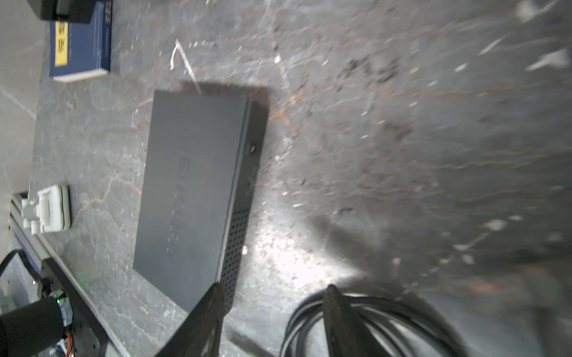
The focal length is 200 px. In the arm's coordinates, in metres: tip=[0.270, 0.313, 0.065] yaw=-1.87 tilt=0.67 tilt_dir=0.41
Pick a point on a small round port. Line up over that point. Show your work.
Small round port: at (251, 148)
Spot straight below the gripper: (306, 256)
Gap right in the image ≈ -0.035 m
Gap up in the image ≈ 0.073 m
Image right, in the arm's axes = (cos(yaw), sin(yaw)) = (cos(-1.87), sin(-1.87)) = (-0.295, -0.956)
Image up, in the arm's axes = (-sin(yaw), cos(yaw)) = (0.956, -0.295)
Move = gap right × image right + gap up × image up = -0.035 × (-0.295, -0.956) + 0.073 × (0.956, -0.295) = (0.080, 0.012) m
Goal = tip + move = (0.270, 0.313) + (0.080, 0.012) = (0.350, 0.325) m
Distance to move = √(0.080² + 0.012²) = 0.081 m
Lined up already (within 0.02 m)? 0.081 ≥ 0.02, so no
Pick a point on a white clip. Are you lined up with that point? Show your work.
White clip: at (49, 207)
Spot straight below the gripper: (306, 256)
Gap right in the image ≈ -0.390 m
Gap up in the image ≈ 0.018 m
Image right, in the arm's axes = (cos(yaw), sin(yaw)) = (cos(-1.87), sin(-1.87)) = (-0.295, -0.956)
Image up, in the arm's axes = (-sin(yaw), cos(yaw)) = (0.956, -0.295)
Move = gap right × image right + gap up × image up = -0.390 × (-0.295, -0.956) + 0.018 × (0.956, -0.295) = (0.132, 0.368) m
Goal = tip + move = (0.270, 0.313) + (0.132, 0.368) = (0.402, 0.681) m
Distance to move = √(0.132² + 0.368²) = 0.391 m
Lined up (within 0.02 m)? 0.391 ≥ 0.02, so no
